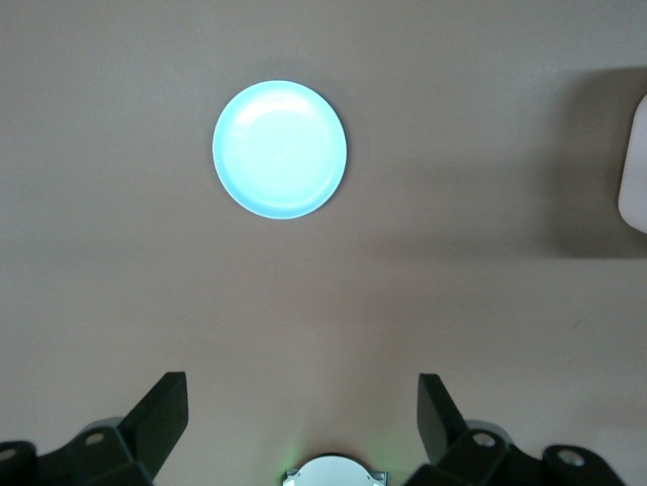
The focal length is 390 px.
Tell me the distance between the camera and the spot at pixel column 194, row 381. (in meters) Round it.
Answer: Roughly 0.68m from the viewpoint.
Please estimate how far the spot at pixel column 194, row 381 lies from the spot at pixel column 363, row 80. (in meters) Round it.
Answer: ~0.55m
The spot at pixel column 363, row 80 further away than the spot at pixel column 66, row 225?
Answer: no
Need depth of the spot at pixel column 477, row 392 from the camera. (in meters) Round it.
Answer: Its depth is about 0.65m.
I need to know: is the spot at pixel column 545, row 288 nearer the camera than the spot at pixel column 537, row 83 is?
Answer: no
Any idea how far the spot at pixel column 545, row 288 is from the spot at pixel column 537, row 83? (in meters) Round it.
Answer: Just about 0.29m.
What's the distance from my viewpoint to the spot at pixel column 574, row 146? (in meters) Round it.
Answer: It's about 0.53m away.
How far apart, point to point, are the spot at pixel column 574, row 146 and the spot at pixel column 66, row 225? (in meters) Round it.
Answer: I get 0.75m.
